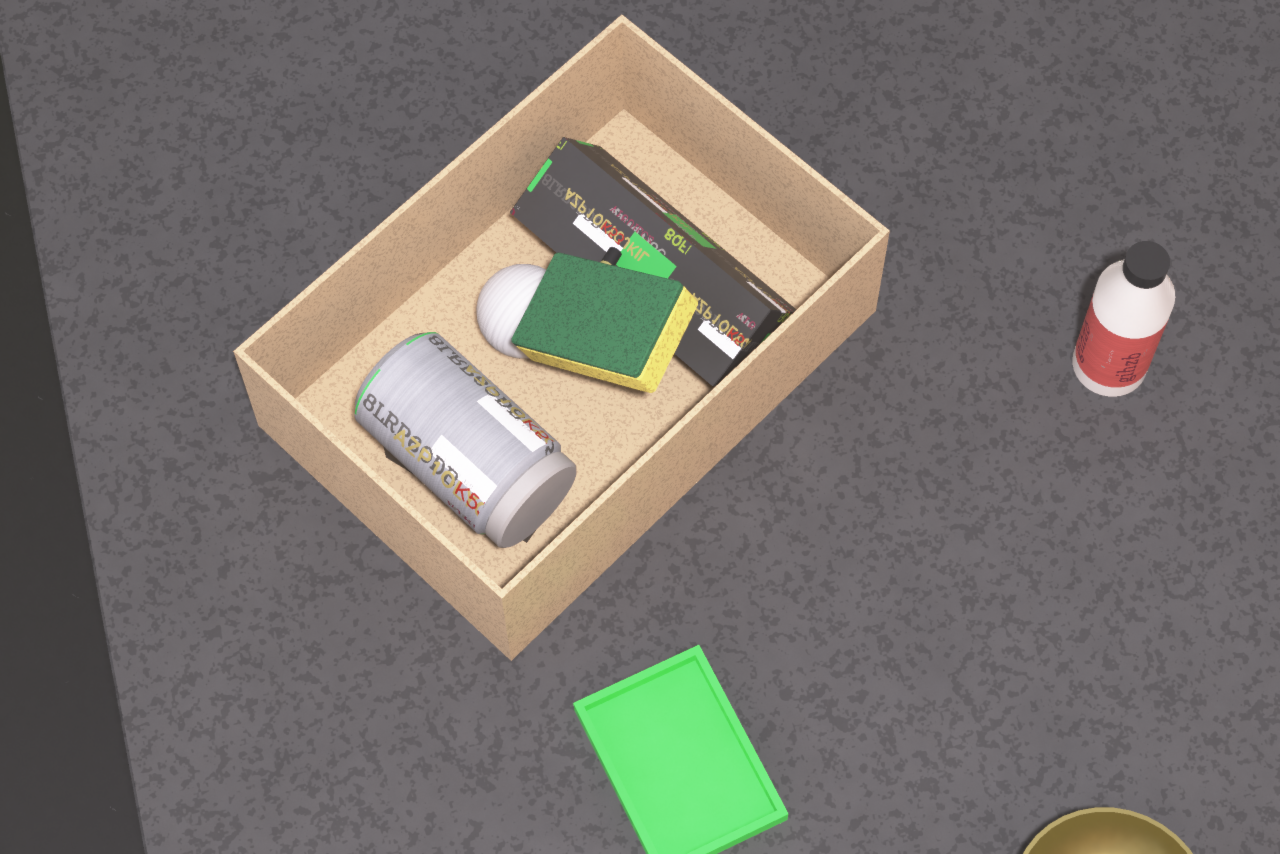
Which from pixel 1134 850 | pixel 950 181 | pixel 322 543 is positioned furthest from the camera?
pixel 950 181

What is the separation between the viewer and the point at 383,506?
1.701 m

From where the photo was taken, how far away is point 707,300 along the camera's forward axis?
5.795 feet

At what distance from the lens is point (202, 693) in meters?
1.733

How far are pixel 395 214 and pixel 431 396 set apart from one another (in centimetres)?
14.9

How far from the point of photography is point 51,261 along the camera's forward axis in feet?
6.158

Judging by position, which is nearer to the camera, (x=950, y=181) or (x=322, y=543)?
(x=322, y=543)

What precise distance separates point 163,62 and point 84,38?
0.067 meters

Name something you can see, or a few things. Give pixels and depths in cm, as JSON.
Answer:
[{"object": "tray", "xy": [680, 759], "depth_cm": 170.8}, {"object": "bottle", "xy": [1125, 321], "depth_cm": 172.6}]

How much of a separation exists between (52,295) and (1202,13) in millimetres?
912

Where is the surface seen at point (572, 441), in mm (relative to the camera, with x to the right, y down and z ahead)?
(-49, 10, 1809)

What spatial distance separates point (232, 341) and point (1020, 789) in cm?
65.4

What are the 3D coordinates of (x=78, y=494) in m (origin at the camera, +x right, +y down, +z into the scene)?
(-0.568, 0.068, 2.536)

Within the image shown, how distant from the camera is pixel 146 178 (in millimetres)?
1907

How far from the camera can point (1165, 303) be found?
1.723m

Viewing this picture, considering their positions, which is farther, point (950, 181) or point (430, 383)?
point (950, 181)

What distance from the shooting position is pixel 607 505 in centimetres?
167.3

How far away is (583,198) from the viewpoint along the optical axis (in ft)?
5.914
